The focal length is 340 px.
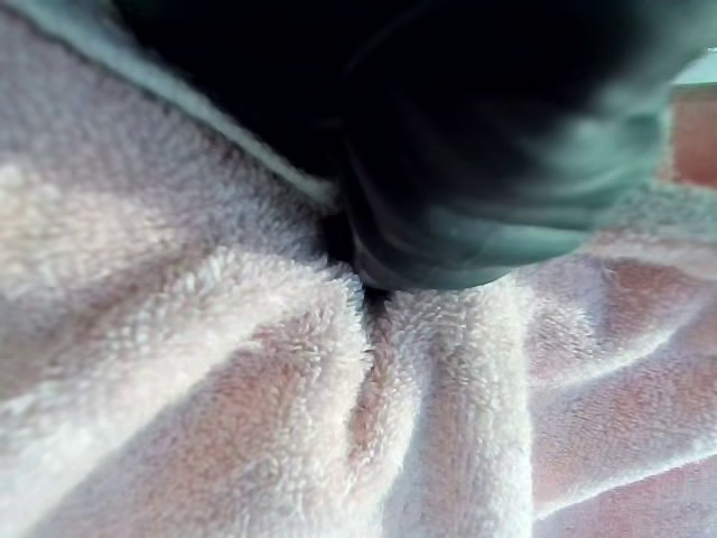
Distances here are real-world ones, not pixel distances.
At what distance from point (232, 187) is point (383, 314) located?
0.044 m

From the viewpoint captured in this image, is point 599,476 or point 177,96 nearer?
point 177,96

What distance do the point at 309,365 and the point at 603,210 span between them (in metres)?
0.068

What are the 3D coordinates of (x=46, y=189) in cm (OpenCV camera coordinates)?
(-6.4, -1.8, 6.7)

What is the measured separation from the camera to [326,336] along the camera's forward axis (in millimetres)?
71

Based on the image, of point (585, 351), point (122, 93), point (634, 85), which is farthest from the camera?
point (585, 351)

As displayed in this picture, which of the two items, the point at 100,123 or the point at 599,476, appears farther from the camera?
the point at 599,476

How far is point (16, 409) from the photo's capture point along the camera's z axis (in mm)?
67

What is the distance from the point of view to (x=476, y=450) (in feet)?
0.259

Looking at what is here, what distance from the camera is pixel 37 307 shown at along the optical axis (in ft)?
0.223

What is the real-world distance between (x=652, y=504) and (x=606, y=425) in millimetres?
47

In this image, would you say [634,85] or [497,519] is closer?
[634,85]

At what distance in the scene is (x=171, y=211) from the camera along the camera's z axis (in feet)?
0.241

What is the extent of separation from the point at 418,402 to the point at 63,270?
80 mm

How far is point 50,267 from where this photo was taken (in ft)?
0.222

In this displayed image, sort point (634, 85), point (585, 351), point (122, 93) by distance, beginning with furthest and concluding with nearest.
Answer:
point (585, 351)
point (122, 93)
point (634, 85)

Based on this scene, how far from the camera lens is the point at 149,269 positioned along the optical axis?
0.073 m

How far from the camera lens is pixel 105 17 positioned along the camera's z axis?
6.1 centimetres

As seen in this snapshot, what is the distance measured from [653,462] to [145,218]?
0.507 feet

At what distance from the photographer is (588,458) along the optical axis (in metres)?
0.103

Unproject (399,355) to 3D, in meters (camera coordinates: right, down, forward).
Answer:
(0.007, 0.017, 0.077)

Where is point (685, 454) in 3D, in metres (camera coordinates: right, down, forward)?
(0.096, 0.053, 0.103)
